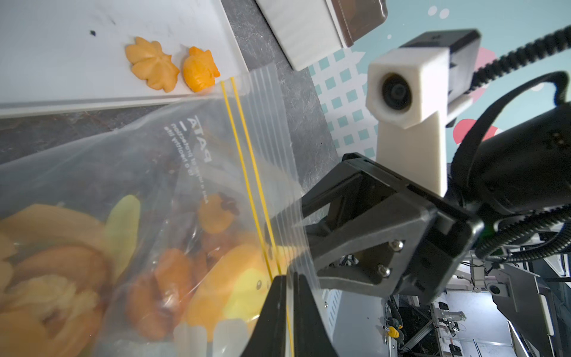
How far is the white tray at pixel (62, 62) from me, looking through this camera, in mm? A rough figure will do. Answer in JSON.

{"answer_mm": 130}

Determine whether the spot at (81, 126) is positioned farther from the camera than the spot at (362, 236). Answer in JSON.

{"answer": true}

Where along the depth axis is the spot at (67, 23), counting from the camera, in mm? A rough figure will do. Answer in JSON.

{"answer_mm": 137}

Is the spot at (328, 327) located more distant from the camera compared to the spot at (380, 236)? Answer in JSON.

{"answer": true}

I need to know which is nearer the camera, the spot at (463, 69) or the spot at (337, 111). Answer in JSON.

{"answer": "spot at (463, 69)"}

Find the distance between the spot at (337, 111) and the white tray at pixel (62, 62). [mm] A rough figure will do. Answer in JSON.

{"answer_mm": 612}

Length of the straight line joining the spot at (380, 236) and the spot at (463, 69), in mm? A rough figure will do. Answer in JSON.

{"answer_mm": 88}

Find the real distance, not the image one, between the spot at (81, 126) and the spot at (362, 236). [mm] A rough figure will do. Answer in JSON.

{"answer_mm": 190}

